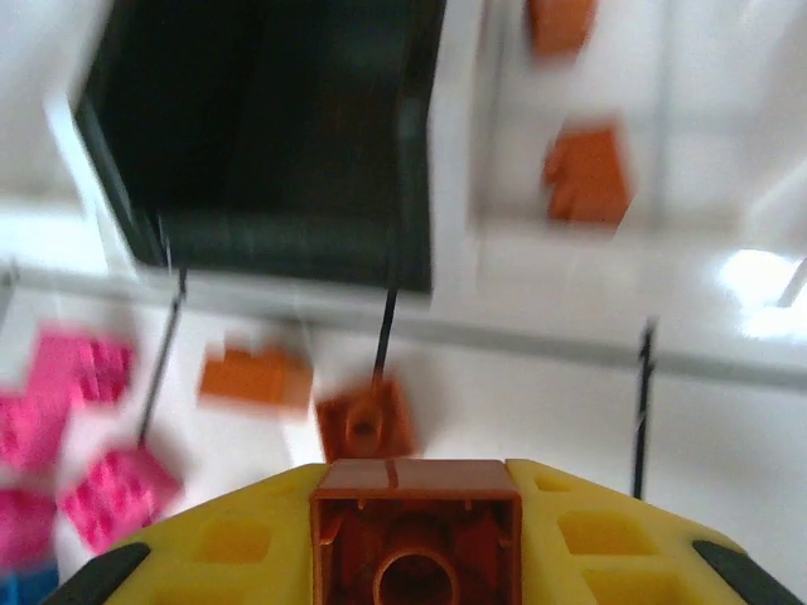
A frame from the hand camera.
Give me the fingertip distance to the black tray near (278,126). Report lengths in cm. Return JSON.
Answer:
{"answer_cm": 20}
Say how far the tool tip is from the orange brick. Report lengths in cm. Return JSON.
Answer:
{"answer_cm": 2}
